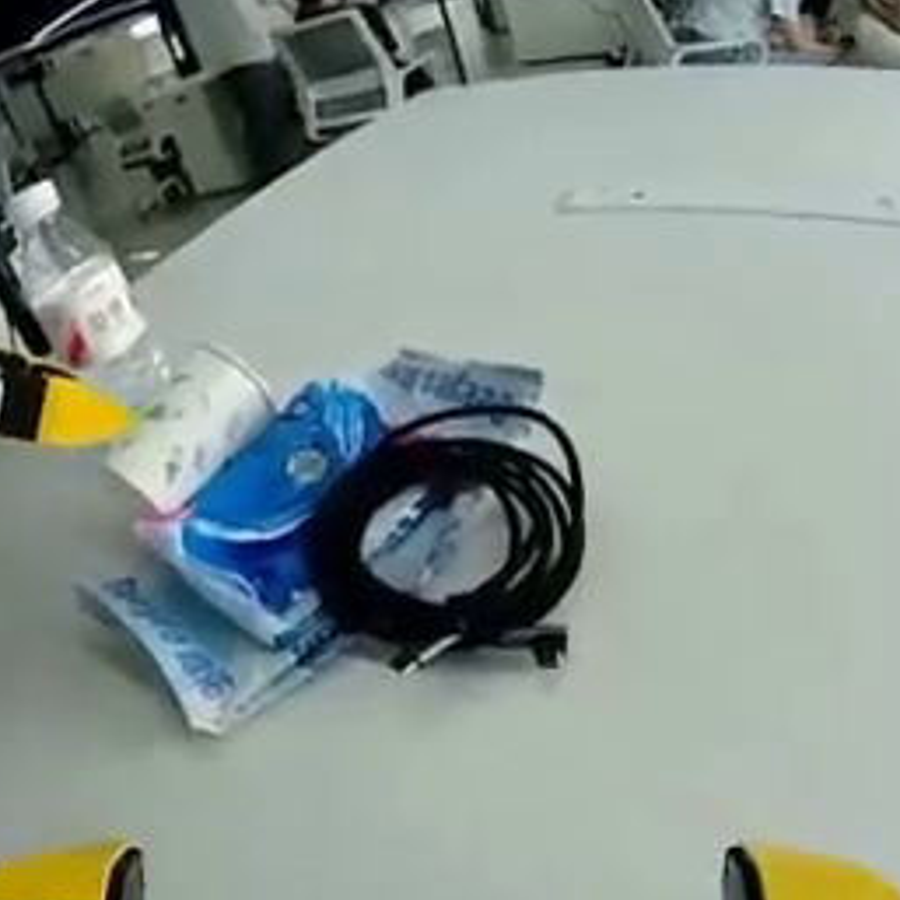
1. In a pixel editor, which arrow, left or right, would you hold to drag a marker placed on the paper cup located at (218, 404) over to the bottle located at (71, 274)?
left
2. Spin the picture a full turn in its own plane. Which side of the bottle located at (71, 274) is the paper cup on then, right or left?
right
